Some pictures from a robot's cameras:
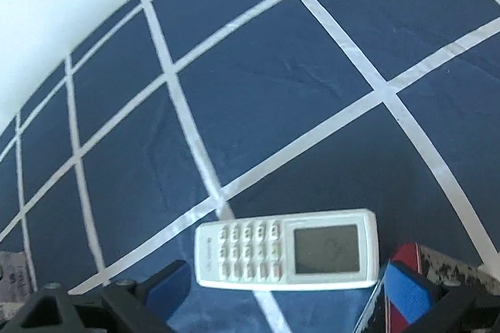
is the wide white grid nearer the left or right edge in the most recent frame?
right
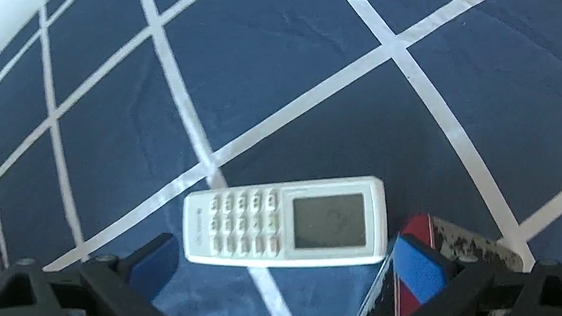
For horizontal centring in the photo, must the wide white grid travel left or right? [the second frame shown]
left
